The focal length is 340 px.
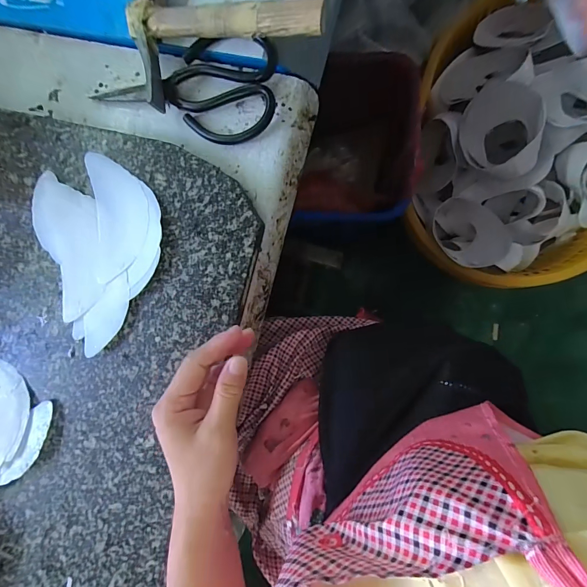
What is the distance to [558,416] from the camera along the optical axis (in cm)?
98.2

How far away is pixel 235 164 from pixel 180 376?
20.5 centimetres

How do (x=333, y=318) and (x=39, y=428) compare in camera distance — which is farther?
(x=333, y=318)

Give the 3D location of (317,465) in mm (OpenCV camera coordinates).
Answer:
(24, 175, 343)

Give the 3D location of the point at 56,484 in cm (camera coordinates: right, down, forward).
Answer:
(-23.4, 18.9, 33.2)

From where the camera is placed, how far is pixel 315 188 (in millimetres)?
691

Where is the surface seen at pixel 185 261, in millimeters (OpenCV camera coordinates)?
(-100, -29, 312)

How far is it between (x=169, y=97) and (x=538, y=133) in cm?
60.6

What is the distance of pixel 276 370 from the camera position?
39.0cm

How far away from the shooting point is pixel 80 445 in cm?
32.8

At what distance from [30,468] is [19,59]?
0.420 m

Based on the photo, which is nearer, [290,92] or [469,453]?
[469,453]

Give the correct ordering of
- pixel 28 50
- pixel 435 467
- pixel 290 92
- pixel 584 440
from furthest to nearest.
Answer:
pixel 28 50 > pixel 290 92 > pixel 584 440 > pixel 435 467

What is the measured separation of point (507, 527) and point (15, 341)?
16.56 inches

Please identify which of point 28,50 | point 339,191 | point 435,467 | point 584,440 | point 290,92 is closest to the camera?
point 435,467

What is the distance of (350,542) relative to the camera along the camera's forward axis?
7.73 inches

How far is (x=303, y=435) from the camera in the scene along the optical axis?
1.208ft

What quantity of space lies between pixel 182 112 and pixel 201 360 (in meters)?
0.245

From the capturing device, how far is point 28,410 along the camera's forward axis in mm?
331

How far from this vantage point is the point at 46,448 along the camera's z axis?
329mm

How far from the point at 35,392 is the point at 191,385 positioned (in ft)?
0.710

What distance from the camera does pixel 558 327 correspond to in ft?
3.158

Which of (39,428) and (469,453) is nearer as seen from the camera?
(469,453)
